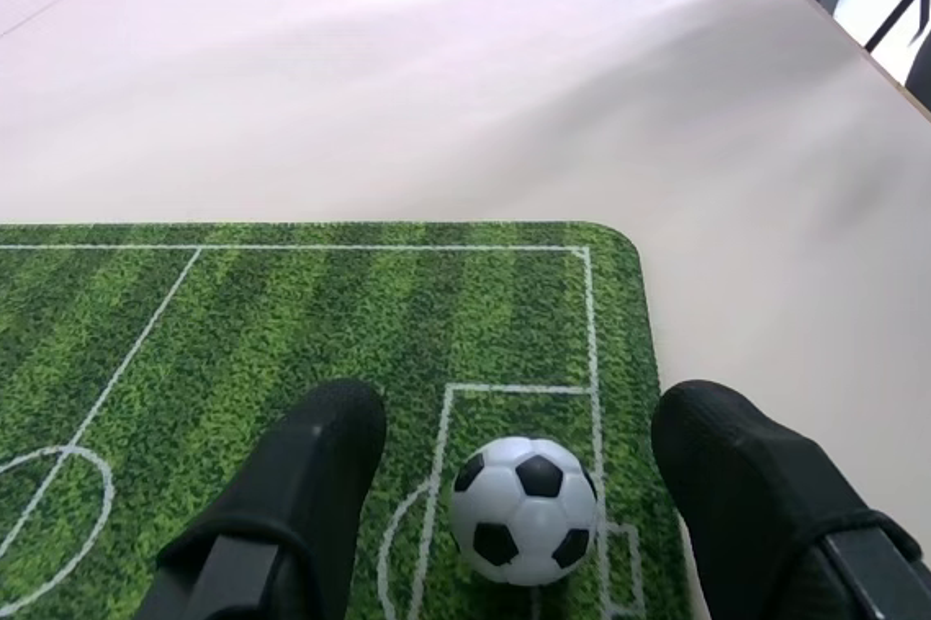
(1) Find the true width of the soccer ball. [inches] A rough figure will do. Reply in plain English.
Solution: It measures about 1 in.
(2) distance camera the soccer ball
[inches] A rough figure will do. Reply in plain English.
Solution: Close to 4 in.
